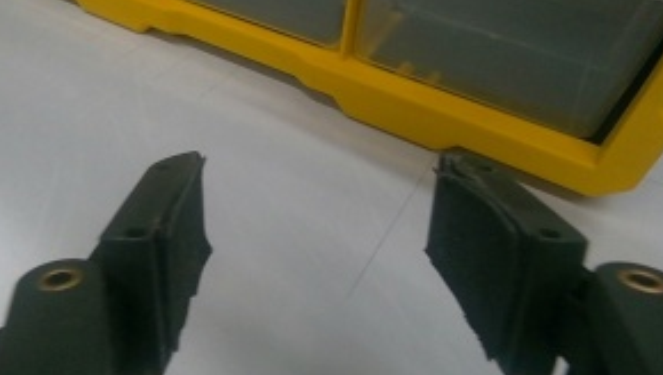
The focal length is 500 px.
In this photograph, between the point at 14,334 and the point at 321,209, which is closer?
the point at 14,334

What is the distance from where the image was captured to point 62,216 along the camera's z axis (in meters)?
0.192

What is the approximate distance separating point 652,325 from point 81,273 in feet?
0.252

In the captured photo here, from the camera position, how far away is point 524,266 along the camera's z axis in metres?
0.081

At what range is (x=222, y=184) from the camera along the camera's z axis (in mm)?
215

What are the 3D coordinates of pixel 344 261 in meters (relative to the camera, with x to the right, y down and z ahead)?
(0.004, 0.029, 0.195)

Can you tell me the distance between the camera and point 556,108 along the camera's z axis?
8.52 inches

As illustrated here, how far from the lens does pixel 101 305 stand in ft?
0.210

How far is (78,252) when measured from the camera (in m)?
0.181

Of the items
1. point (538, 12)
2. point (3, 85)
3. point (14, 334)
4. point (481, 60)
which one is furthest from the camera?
point (3, 85)

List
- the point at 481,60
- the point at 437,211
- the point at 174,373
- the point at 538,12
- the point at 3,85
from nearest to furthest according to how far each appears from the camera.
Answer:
the point at 437,211
the point at 174,373
the point at 538,12
the point at 481,60
the point at 3,85

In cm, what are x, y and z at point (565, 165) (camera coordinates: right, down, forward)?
(9.5, -0.9, 21.5)

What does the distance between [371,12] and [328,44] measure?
3.0 cm

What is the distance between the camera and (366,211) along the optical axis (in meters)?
0.214

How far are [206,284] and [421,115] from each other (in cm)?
12.3

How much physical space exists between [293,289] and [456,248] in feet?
0.307

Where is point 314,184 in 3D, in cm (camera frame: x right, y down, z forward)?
(-0.8, -0.2, 22.2)

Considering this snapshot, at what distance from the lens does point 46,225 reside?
0.187 meters

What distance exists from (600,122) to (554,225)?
15.0cm

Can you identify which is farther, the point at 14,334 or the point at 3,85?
the point at 3,85

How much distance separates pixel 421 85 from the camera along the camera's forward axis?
23.5cm

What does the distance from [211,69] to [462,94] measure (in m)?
0.135
